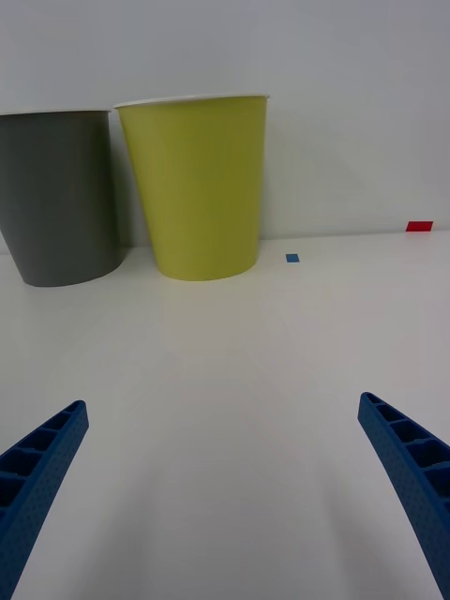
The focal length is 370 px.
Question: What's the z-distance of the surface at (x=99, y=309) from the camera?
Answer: 18.3 inches

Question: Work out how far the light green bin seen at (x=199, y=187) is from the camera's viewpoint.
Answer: 18.1 inches

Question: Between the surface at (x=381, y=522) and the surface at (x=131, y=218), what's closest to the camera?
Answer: The surface at (x=381, y=522)

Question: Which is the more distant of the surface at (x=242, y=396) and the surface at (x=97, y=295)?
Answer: The surface at (x=97, y=295)

